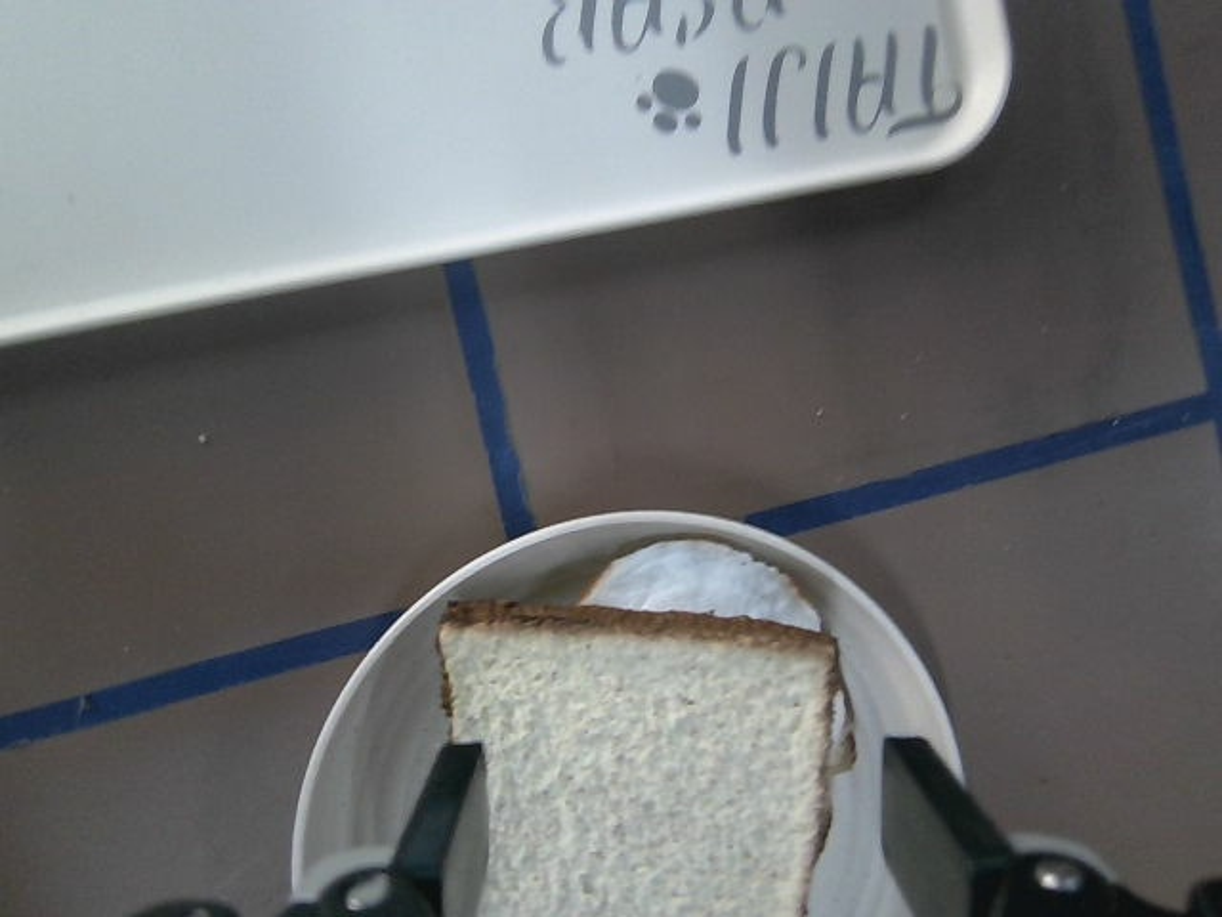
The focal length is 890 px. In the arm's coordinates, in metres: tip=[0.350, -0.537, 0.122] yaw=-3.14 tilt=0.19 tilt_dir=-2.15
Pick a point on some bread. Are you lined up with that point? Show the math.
Bread: pixel (655, 744)
Where the gripper would land: (629, 687)
Gap right in the picture ≈ 0.008 m
Gap up in the picture ≈ -0.015 m
Picture right, in the arm's axes = (cos(yaw), sin(yaw)) = (cos(-3.14), sin(-3.14)) = (-1.000, -0.002)
Picture up, in the arm's axes = (-sin(yaw), cos(yaw)) = (0.002, -1.000)
Move = gap right * picture right + gap up * picture up = 0.008 * (-1.000, -0.002) + (-0.015) * (0.002, -1.000) = (-0.008, 0.015) m
Target = tip + move = (0.350, -0.537) + (-0.008, 0.015) = (0.342, -0.522) m
Distance to move = sqrt((-0.008)^2 + 0.015^2) = 0.017 m
Lined up (within 0.02 m)? 0.017 < 0.02, so yes
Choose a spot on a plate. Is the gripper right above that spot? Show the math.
Plate: pixel (384, 734)
Where the gripper would land: (629, 687)
Gap right in the picture ≈ -0.069 m
Gap up in the picture ≈ -0.016 m
Picture right, in the arm's axes = (cos(yaw), sin(yaw)) = (cos(-3.14), sin(-3.14)) = (-1.000, -0.002)
Picture up, in the arm's axes = (-sin(yaw), cos(yaw)) = (0.002, -1.000)
Move = gap right * picture right + gap up * picture up = -0.069 * (-1.000, -0.002) + (-0.016) * (0.002, -1.000) = (0.069, 0.016) m
Target = tip + move = (0.350, -0.537) + (0.069, 0.016) = (0.419, -0.521) m
Distance to move = sqrt(0.069^2 + 0.016^2) = 0.071 m
Lined up (within 0.02 m)? 0.071 >= 0.02, so no
